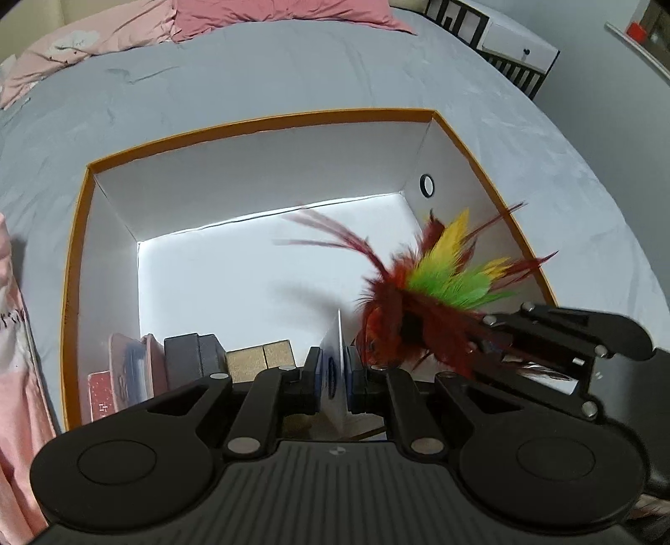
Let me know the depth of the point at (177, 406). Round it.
8 centimeters.
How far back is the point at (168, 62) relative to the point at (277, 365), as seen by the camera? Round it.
26 centimeters.
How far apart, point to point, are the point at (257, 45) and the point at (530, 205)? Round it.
59 centimeters.
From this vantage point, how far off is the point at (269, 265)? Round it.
27 centimeters.
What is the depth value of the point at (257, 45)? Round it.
49 centimeters.
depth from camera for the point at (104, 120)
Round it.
34 centimeters.
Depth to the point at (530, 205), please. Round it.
38 centimeters.
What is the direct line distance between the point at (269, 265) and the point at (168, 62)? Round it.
53 centimeters.
